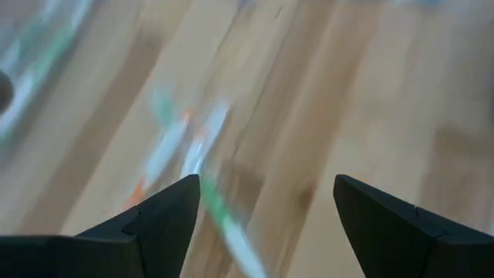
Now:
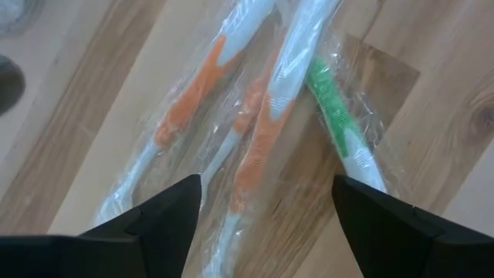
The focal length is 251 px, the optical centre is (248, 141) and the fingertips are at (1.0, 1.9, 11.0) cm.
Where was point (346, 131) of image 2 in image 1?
[225, 219]
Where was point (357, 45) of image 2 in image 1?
[229, 166]
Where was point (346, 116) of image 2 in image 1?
[224, 209]
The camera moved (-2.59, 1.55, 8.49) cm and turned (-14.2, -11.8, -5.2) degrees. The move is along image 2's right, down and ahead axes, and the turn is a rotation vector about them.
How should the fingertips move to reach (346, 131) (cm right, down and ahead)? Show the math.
Same point in image 1: (225, 219)
Lens distortion: small
Without the rotation = (225, 219) rotated by (14.2, 11.8, 5.2) degrees = (273, 154)
Disparity in x = 273 − 346 = -73 px
Pixels from centre = 273 − 248 = 25 px
Depth = (focal length × move right − pixels from centre × move ahead) ÷ disparity = (251 × (-2.59) − 25 × 8.49) ÷ (-73) = (-650.09 − 212.25) ÷ (-73) = -862.34 ÷ (-73) = 11.8 cm
Right of the camera = (x − centre x) × depth ÷ focal length = (346 − 248) × 11.8 ÷ 251 = 4.6 cm
Down from the camera = (y − centre y) × depth ÷ focal length = (131 − 141) × 11.8 ÷ 251 = -0.5 cm
From the fingertips = (right, down, depth) − fingertips = (4.6, -0.5, 11.8) − (1.0, 1.9, 11.0) = (3.6, -2.4, 0.8) cm
Between the fingers? no
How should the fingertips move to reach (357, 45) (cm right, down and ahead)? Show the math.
Same point in image 1: (229, 166)
Lens distortion: small
Without the rotation = (229, 166) rotated by (14.2, 11.8, 5.2) degrees = (282, 104)
Disparity in x = 282 − 357 = -75 px
Pixels from centre = 282 − 248 = 34 px
Depth = (focal length × move right − pixels from centre × move ahead) ÷ disparity = (251 × (-2.59) − 34 × 8.49) ÷ (-75) = (-650.09 − 288.66) ÷ (-75) = -938.75 ÷ (-75) = 12.5 cm
Right of the camera = (x − centre x) × depth ÷ focal length = (357 − 248) × 12.5 ÷ 251 = 5.4 cm
Down from the camera = (y − centre y) × depth ÷ focal length = (45 − 141) × 12.5 ÷ 251 = -4.8 cm
From the fingertips = (right, down, depth) − fingertips = (5.4, -4.8, 12.5) − (1.0, 1.9, 11.0) = (4.4, -6.7, 1.5) cm
Between the fingers? no
